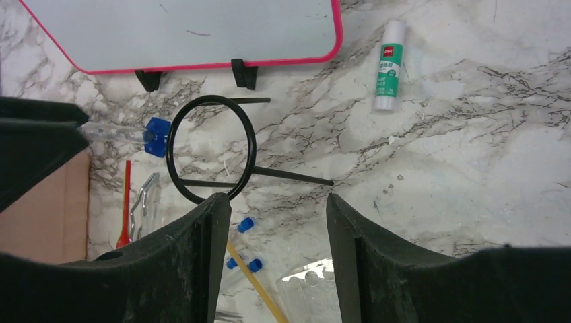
### What's the end-to-end length of the green glue stick?
8.2 centimeters

### Give your best guess for how wide the green glue stick is.
2.0 centimeters

